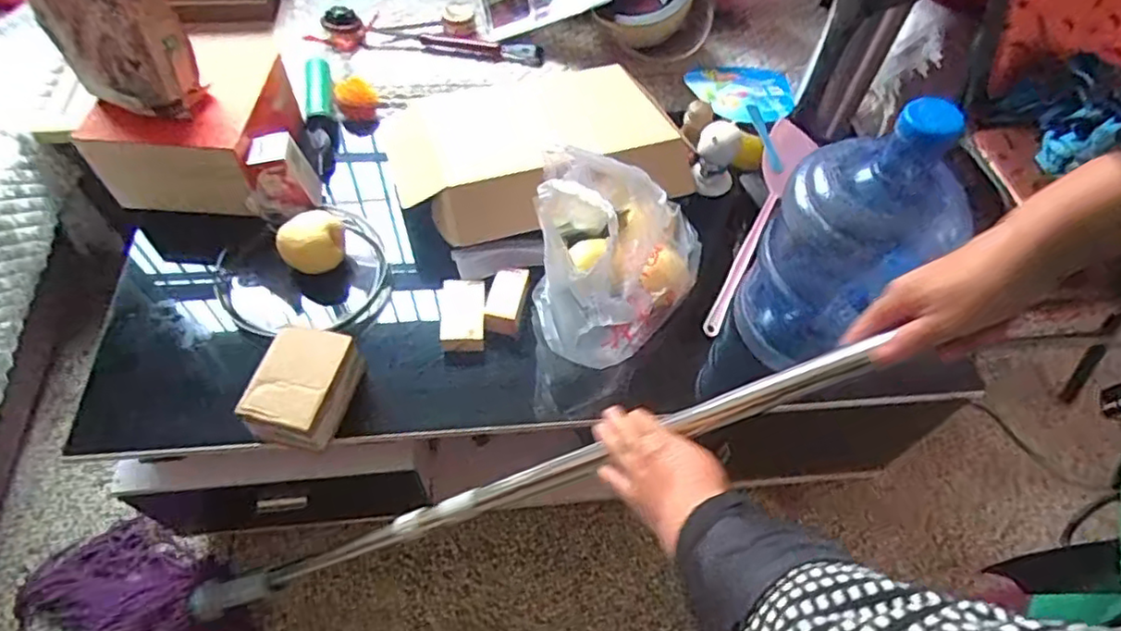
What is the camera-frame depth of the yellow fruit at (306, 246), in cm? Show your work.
Opposite edges: (275, 242), (344, 242)
Physical size across the view ≈ 9.9 cm
Size in pixels = 344 - 275 = 69 px
Focal length ≈ 640 px
Distance = focal length × physical size / size in pixels = 640 × 9.9 / 69 = 91.8 cm
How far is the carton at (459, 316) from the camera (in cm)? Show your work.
Opposite edges: (461, 280), (461, 352)
Physical size across the view ≈ 10.0 cm
Size in pixels = 352 - 280 = 72 px
Distance = focal length × physical size / size in pixels = 640 × 10.0 / 72 = 88.9 cm
